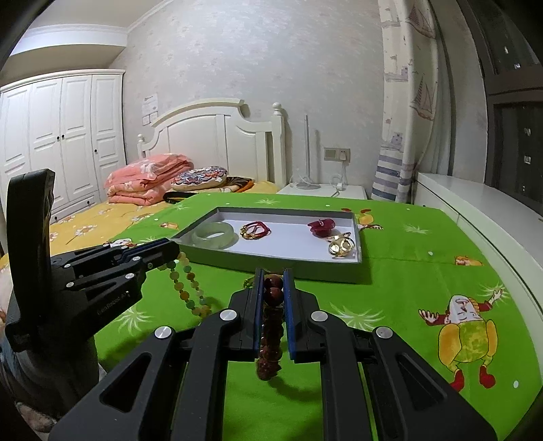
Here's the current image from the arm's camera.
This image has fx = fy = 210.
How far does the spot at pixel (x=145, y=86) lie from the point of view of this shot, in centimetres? approx. 150.2 centimetres
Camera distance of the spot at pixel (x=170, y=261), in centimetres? approx. 17.0 centimetres
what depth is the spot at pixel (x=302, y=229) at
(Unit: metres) approx. 0.386 metres
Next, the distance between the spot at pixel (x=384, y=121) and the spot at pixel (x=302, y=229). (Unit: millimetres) approx. 909 millimetres
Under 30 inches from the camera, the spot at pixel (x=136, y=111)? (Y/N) N
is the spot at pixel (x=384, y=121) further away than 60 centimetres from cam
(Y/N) Y
